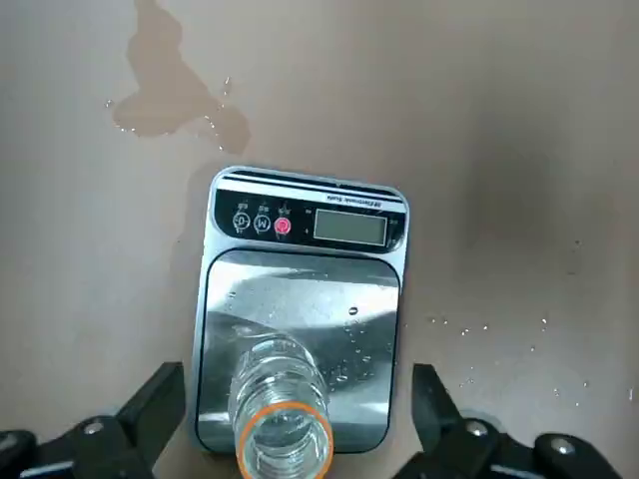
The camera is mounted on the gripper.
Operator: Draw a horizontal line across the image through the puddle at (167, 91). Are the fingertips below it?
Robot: Yes
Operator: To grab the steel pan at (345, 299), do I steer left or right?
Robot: Right
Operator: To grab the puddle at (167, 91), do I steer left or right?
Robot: Left
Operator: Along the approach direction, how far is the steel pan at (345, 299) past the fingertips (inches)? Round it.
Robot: Approx. 5 in
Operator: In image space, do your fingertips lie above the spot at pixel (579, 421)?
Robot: Yes
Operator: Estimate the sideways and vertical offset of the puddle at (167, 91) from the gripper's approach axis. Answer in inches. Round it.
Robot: Left 4 in; up 6 in
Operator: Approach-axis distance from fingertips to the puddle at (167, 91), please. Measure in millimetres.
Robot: Approx. 142 mm
